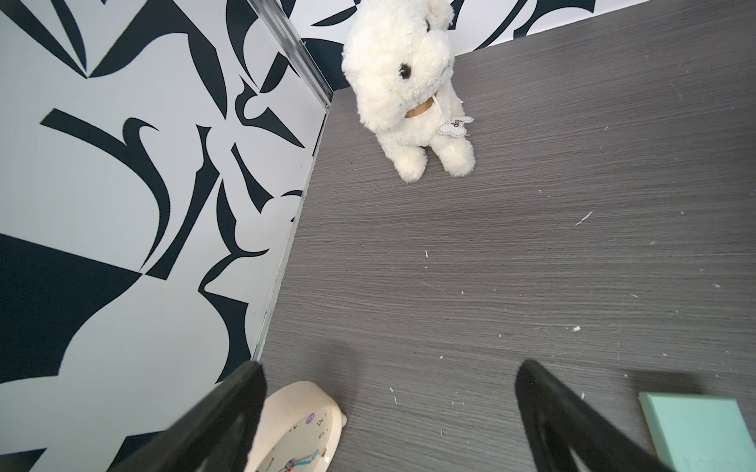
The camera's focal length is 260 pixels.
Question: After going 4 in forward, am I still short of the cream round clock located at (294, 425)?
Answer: no

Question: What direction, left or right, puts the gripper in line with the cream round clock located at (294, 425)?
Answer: left

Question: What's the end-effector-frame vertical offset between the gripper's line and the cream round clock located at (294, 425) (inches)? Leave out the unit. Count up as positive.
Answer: -6.7

